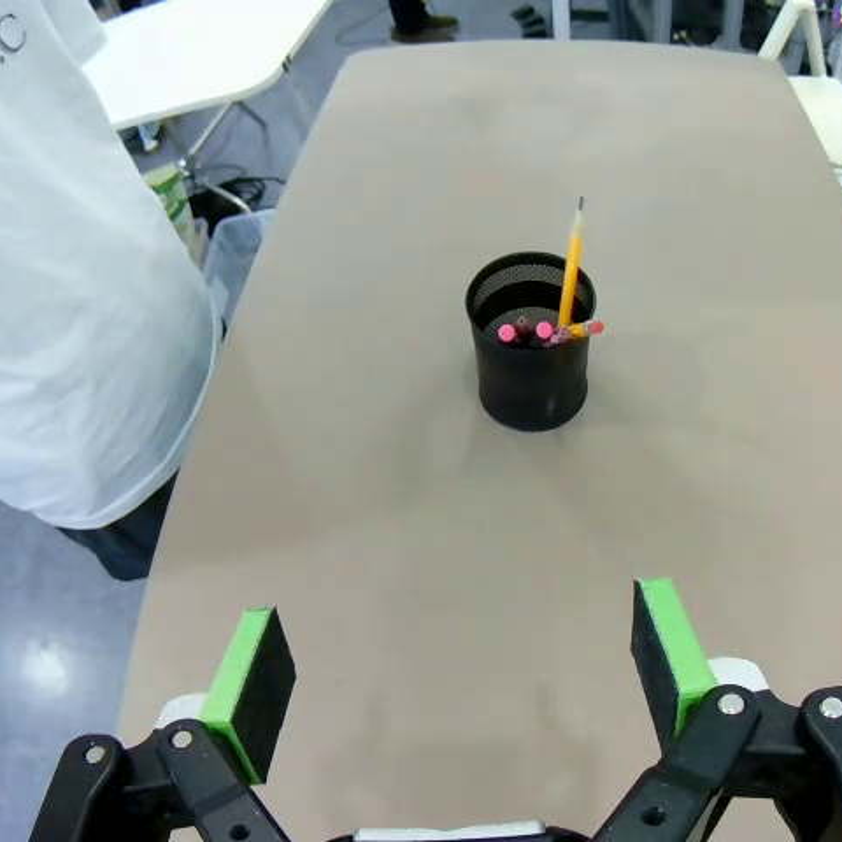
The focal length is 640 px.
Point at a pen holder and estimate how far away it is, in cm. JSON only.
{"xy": [534, 363], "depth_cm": 38.3}
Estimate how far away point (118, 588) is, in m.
1.476
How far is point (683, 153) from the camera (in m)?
0.597
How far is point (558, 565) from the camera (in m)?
0.409
